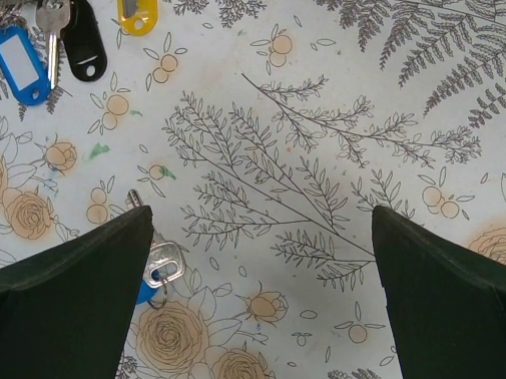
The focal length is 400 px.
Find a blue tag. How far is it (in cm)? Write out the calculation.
Location: (24, 70)
Edges: (2, 29), (40, 103)
Apparent span = sqrt((40 - 2)**2 + (103 - 29)**2) = 83 px
Physical span ~ 4.9 cm
Distance = focal length * physical span / apparent span = 400 * 4.9 / 83 = 23.6 cm
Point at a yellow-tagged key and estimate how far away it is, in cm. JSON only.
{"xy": [137, 15], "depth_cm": 21.1}
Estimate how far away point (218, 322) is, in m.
0.206
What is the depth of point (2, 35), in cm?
22.2
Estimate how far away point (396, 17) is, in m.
0.191
